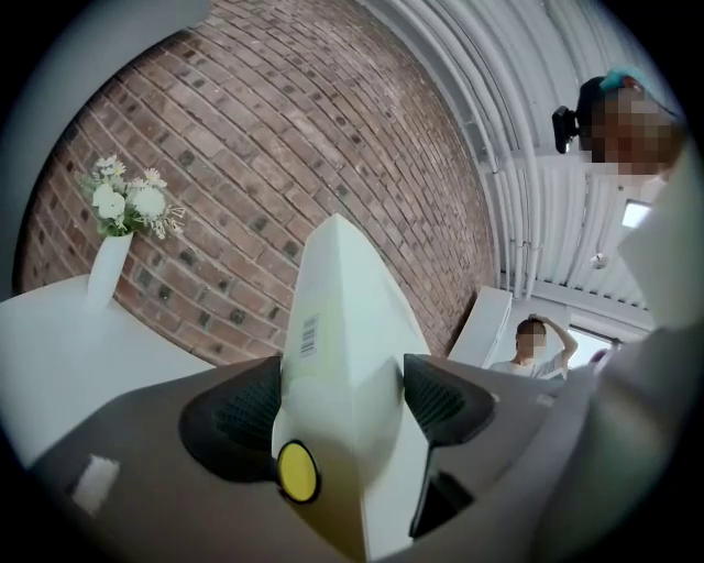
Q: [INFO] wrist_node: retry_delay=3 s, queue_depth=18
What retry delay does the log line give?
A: The retry delay is 3 s.
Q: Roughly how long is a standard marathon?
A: About 42 kilometres
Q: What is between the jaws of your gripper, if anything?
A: A pale box-like object with a barcode
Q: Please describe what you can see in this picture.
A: A gripper with dark pads is around a pale box-like object, with white flowers in a vase by a brick wall on the left and two people with blurred faces on the right.
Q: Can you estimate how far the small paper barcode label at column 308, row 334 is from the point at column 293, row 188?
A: approximately 43.7 cm
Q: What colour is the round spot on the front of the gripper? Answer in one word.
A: Yellow
